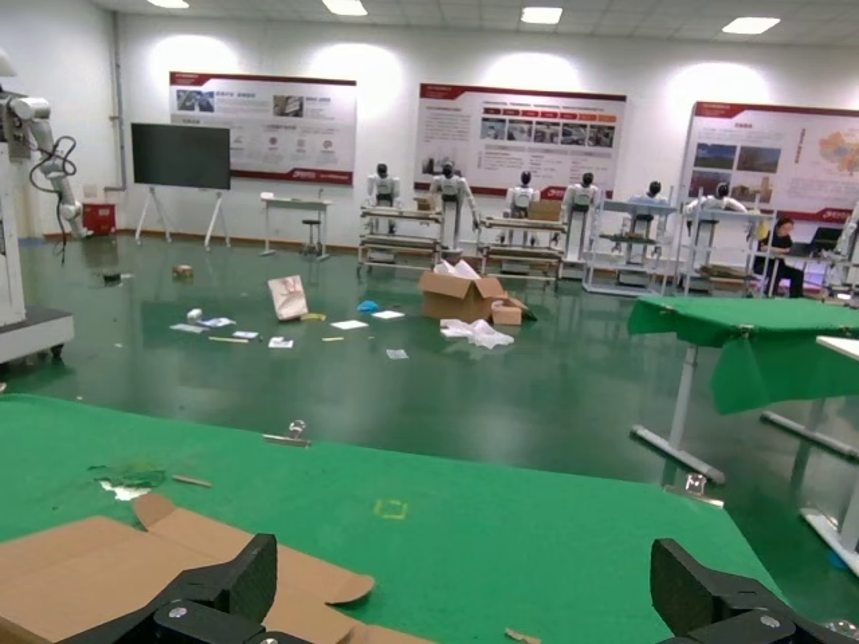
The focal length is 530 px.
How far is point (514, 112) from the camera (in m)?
6.78
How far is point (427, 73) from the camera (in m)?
6.83
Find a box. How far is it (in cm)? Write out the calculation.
Pixel: (451, 298)
Opposite edges: (423, 294), (492, 301)
Size in the image = sqrt((492 - 423)^2 + (301 - 294)^2) = 69 px
True size: about 60.8 cm
Distance = focal length * true size / size in the image = 530 * 60.8 / 69 = 467.0 cm
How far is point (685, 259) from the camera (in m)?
6.24
